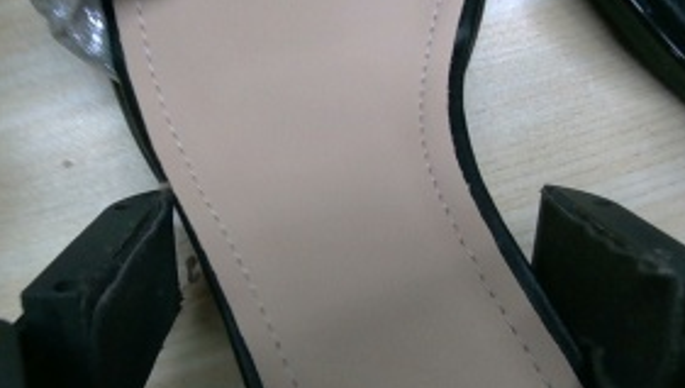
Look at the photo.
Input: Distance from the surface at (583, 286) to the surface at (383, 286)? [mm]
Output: About 34 mm.
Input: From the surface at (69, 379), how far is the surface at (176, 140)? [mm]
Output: I get 52 mm.
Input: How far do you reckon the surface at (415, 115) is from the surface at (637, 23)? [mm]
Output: Roughly 54 mm in a straight line.
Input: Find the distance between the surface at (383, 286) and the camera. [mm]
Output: Close to 100 mm.
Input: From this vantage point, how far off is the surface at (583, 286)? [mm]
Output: It's about 83 mm away.
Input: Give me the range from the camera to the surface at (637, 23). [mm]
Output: 117 mm or so.
